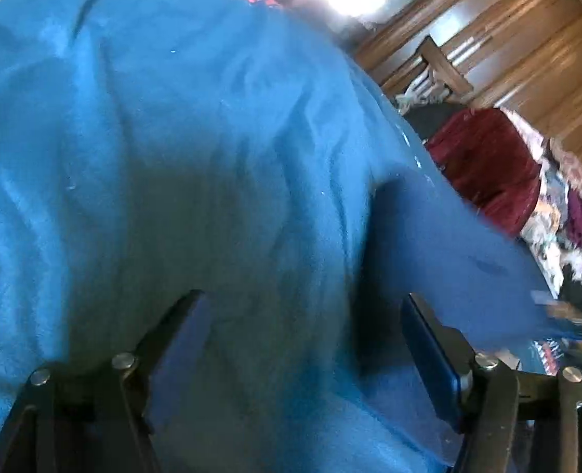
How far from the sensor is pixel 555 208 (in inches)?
55.18

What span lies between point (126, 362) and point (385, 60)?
82.93 inches

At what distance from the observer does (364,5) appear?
1.848 m

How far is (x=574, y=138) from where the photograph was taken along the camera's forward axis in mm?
1536

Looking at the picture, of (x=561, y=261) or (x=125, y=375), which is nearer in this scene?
(x=125, y=375)

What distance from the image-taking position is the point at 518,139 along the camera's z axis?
48.53 inches

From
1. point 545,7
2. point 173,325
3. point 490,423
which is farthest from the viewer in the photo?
point 545,7

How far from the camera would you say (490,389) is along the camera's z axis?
61 millimetres

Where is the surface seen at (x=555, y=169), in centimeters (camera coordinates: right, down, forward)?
(166.1, -39.5, 148.0)

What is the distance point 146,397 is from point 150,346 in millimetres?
18

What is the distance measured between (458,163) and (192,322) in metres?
1.557

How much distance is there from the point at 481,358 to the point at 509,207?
1636 millimetres

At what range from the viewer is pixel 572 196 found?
1.365 metres

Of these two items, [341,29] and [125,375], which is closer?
[125,375]

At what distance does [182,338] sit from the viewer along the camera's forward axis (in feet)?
0.295

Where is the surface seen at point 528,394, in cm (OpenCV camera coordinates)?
(6.2, 4.3, 6.0)

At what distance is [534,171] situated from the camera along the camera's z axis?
49.36 inches

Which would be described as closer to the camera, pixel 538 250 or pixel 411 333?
pixel 411 333

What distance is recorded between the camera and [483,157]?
1325mm

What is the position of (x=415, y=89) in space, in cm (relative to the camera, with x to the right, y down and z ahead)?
(77.3, -91.7, 175.0)

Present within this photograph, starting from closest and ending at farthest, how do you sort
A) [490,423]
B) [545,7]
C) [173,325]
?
1. [490,423]
2. [173,325]
3. [545,7]

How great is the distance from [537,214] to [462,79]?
932 mm

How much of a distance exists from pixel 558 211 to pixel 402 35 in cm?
144.3
